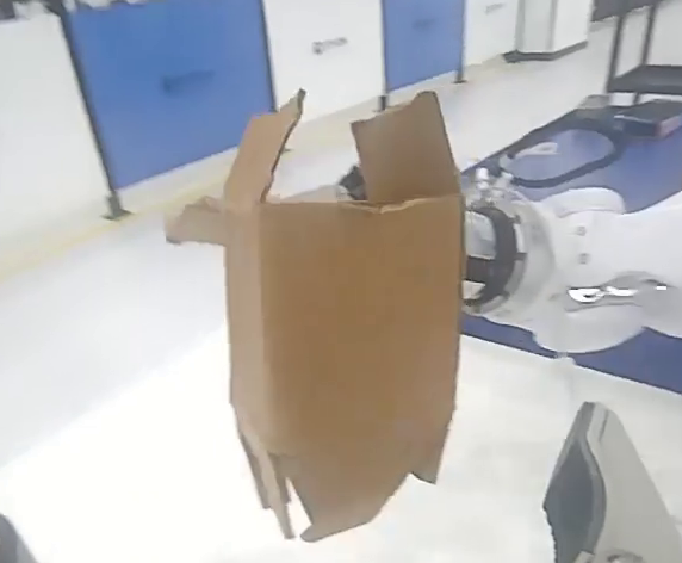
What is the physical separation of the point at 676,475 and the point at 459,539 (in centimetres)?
21.7

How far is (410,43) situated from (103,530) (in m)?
5.32

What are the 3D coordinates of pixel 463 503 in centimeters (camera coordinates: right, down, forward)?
(11.1, 19.8, 49.7)

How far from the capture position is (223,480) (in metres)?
0.54

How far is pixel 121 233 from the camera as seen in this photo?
325.5cm

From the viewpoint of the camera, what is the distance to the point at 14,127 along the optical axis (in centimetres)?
291.1

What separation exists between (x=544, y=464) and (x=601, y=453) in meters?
0.47

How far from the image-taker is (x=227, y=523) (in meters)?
0.49

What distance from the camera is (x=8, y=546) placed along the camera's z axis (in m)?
0.07

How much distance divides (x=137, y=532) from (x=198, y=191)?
3444mm

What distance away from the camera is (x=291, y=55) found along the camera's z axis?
14.235 ft

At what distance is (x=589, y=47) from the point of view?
21.658 ft

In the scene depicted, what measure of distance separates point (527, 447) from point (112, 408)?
47.1cm

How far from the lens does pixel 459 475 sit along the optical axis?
52.9 centimetres

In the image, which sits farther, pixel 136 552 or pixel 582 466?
pixel 136 552

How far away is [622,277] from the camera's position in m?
0.38

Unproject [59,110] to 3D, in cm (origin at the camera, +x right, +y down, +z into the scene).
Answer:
(-148.0, -90.1, 304.6)

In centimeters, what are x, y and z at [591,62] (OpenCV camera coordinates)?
(239.9, -207.3, 599.7)
